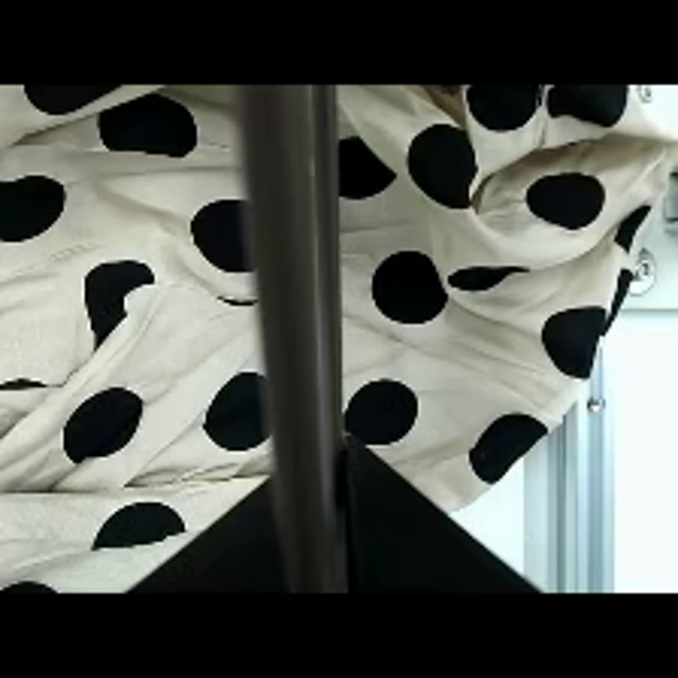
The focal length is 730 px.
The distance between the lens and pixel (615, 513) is 323 millimeters.
